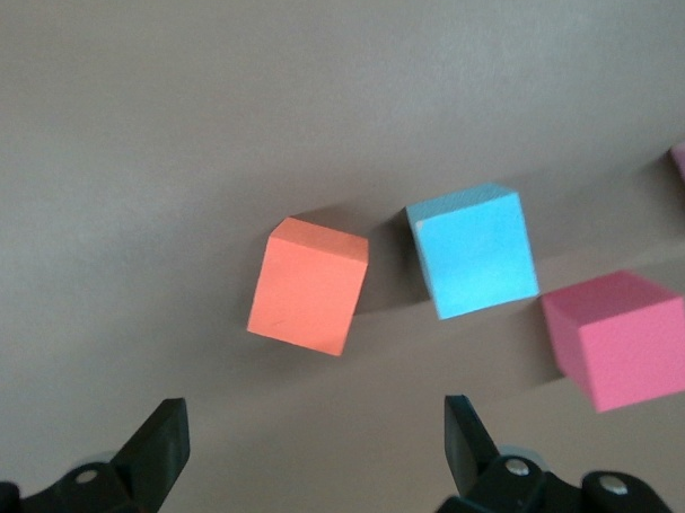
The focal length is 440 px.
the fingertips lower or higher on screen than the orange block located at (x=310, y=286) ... lower
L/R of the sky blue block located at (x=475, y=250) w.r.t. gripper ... right
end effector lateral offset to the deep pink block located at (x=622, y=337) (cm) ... 17.3 right
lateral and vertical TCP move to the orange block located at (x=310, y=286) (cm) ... 0.8 left; 2.4 up
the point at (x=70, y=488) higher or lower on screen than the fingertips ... lower
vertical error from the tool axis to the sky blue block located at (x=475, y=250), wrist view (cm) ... 4.6 up
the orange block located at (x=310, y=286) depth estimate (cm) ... 25.4
